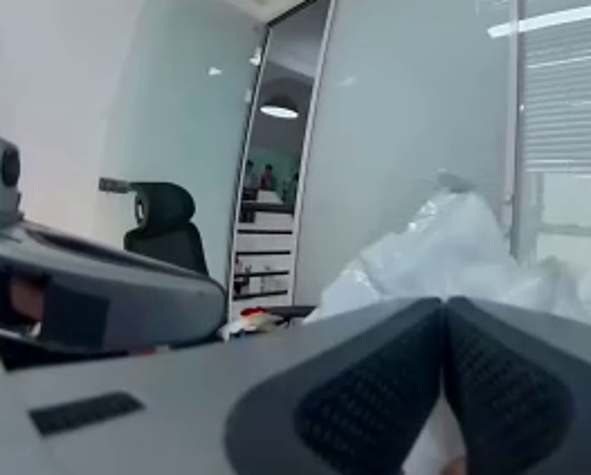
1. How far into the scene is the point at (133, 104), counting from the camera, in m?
2.05
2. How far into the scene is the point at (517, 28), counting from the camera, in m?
0.75
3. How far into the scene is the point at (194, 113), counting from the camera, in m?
2.26
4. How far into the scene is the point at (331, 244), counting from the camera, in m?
1.53
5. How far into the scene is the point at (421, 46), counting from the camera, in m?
1.09
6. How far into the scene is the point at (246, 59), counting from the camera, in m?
2.34
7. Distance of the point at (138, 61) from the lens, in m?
1.99
